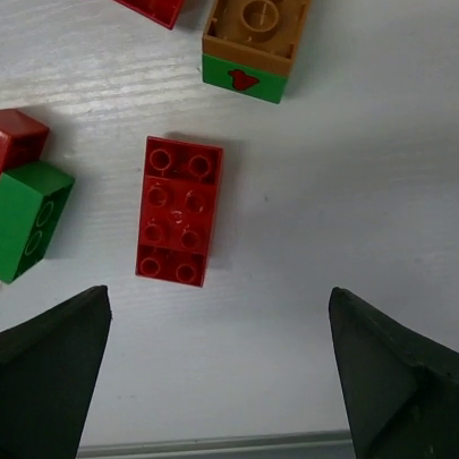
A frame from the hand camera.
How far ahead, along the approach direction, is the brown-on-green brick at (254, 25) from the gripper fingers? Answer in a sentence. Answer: Ignoring sideways offset, the brown-on-green brick at (254, 25) is ahead of the fingertips along the gripper's pointing direction by 0.076 m.
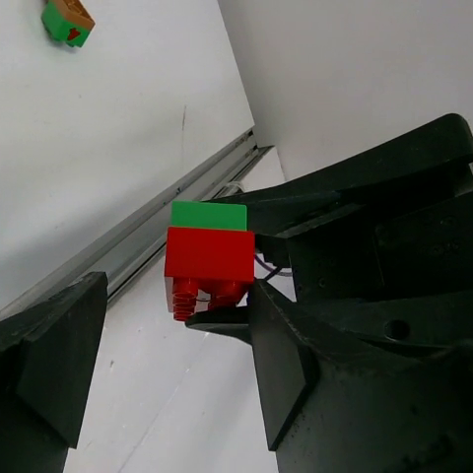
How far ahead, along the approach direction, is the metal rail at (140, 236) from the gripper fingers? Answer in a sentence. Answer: Ignoring sideways offset, the metal rail at (140, 236) is ahead of the fingertips along the gripper's pointing direction by 0.217 m.
